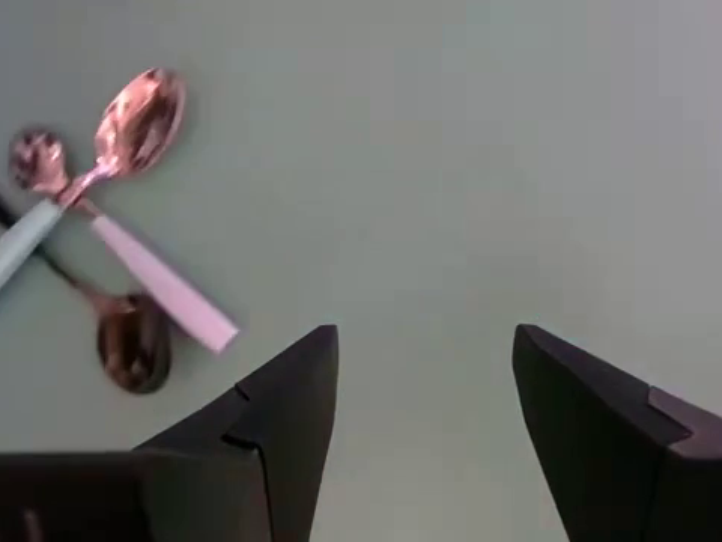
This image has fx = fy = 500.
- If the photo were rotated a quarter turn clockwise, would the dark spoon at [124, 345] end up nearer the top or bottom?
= top
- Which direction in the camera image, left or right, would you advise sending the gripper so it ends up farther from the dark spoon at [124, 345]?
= right
